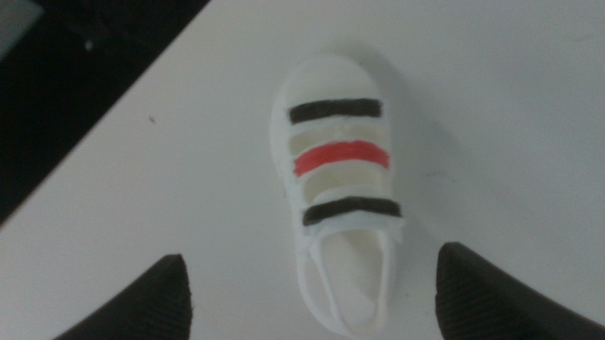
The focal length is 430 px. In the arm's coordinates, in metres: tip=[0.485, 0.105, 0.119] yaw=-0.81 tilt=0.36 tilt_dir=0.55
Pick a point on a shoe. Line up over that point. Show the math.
Shoe: at (337, 197)
Where the gripper would land: (302, 231)
Offset right in the image: about 0.015 m
Offset up in the image: about 0.015 m
Image right, in the arm's axes = (cos(yaw), sin(yaw)) = (cos(-0.81), sin(-0.81)) = (0.689, -0.724)
Image up, in the arm's axes = (-sin(yaw), cos(yaw)) = (0.724, 0.689)
Move = offset right * image right + offset up * image up = 0.015 * (0.689, -0.724) + 0.015 * (0.724, 0.689) = (0.021, -0.001) m
New position = tip + move = (0.485, 0.105) + (0.021, -0.001) = (0.506, 0.104) m
Distance to move = sqrt(0.021^2 + (-0.001)^2) = 0.021 m
Already lined up (within 0.02 m)? 0.021 >= 0.02, so no
